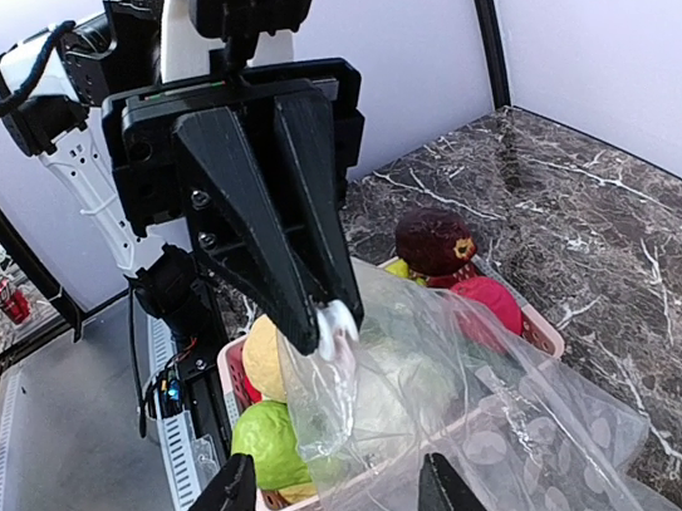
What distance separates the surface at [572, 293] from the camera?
18.1 inches
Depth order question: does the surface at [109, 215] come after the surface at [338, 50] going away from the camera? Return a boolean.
false
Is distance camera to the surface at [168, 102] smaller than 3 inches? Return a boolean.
false
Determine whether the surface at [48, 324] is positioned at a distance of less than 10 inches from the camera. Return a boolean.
false
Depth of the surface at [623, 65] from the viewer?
21.7 inches
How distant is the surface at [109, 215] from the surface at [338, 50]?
19.1 inches
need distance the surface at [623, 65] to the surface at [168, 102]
28.1 inches
